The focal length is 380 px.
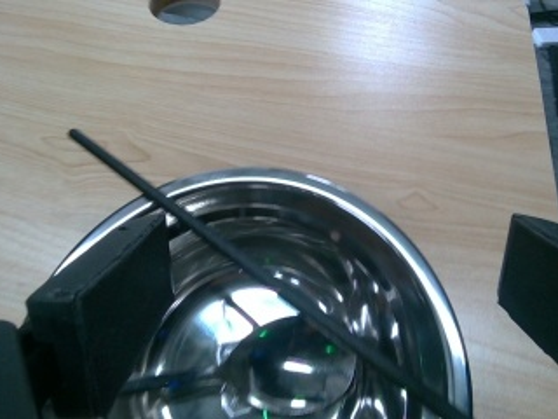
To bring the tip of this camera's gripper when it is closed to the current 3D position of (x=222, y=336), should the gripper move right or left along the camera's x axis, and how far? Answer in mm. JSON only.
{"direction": "left", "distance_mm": 39}

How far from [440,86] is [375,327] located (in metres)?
0.170

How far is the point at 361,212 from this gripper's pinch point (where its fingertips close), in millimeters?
32

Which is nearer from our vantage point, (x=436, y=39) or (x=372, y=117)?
(x=372, y=117)

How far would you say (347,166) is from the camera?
209mm

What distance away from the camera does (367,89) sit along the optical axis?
9.30 inches

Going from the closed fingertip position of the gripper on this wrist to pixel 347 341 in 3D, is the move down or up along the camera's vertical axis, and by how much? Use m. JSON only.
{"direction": "down", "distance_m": 0.045}

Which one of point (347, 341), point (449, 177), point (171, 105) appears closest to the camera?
point (347, 341)

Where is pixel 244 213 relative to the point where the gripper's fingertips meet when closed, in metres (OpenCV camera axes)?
(-0.029, -0.005, 0.042)

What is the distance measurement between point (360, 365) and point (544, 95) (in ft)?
4.223

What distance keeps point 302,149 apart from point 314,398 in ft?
0.419

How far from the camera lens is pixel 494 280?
0.584 ft

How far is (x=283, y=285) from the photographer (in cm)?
16.1

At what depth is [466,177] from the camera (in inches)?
8.10

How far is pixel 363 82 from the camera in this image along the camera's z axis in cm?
24.0

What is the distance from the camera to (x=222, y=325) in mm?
160

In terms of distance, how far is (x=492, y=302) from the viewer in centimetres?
17.3

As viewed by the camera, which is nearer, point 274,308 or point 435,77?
point 274,308

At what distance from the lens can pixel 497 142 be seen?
8.58 inches

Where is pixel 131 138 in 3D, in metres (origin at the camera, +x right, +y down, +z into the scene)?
(-0.082, -0.040, 0.217)

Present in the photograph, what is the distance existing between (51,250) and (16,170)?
5.5cm

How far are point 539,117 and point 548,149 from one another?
0.025m

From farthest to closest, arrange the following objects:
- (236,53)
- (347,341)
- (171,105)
(236,53) > (171,105) > (347,341)

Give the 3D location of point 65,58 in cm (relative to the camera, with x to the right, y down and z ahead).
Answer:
(-13.5, -9.6, 24.7)

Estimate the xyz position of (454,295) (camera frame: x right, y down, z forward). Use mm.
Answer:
(83, 41, 175)

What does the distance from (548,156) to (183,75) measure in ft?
0.741
